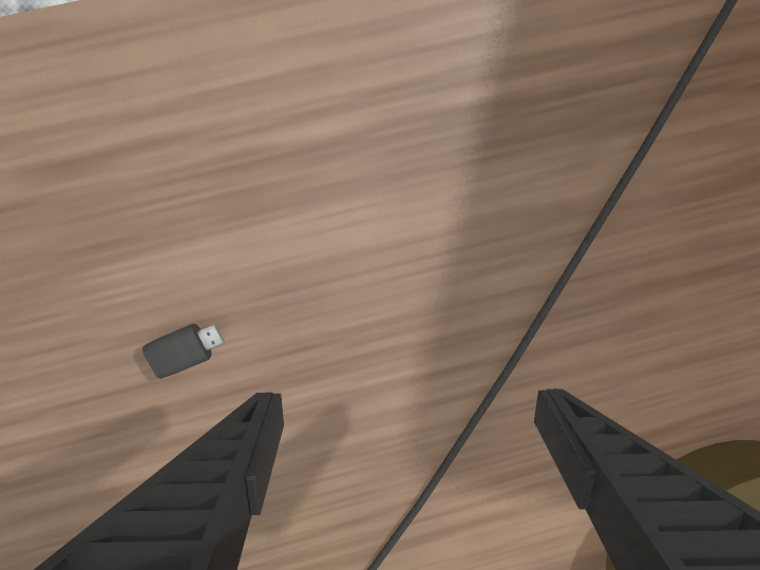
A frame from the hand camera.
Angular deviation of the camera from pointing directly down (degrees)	14°
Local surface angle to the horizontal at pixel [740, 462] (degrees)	90°
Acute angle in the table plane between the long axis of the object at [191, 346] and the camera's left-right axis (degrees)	22°
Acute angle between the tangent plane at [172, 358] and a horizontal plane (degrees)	0°
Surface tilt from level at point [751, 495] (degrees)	0°
